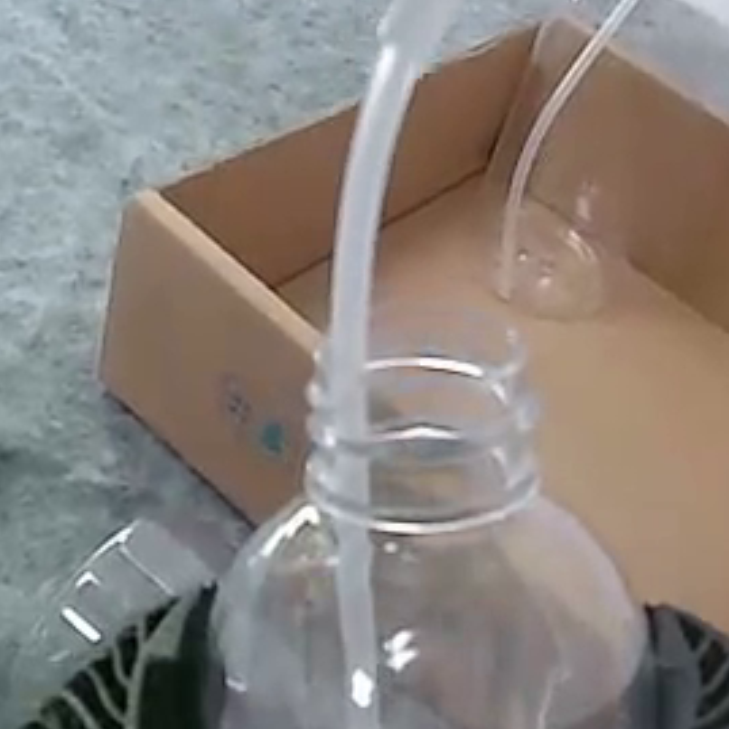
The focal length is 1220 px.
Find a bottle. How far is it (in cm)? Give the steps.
Position in the image: (513, 695)
Edges: (217, 673), (648, 669)
Span in pixels = √((648 - 217)² + (673 - 669)²) = 431 px
True span ≈ 4.0 cm
Depth = focal length × true span / span in pixels = 1220 × 4.0 / 431 = 11.3 cm
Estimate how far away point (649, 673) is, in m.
0.113
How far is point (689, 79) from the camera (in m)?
0.271
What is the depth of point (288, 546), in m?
0.116
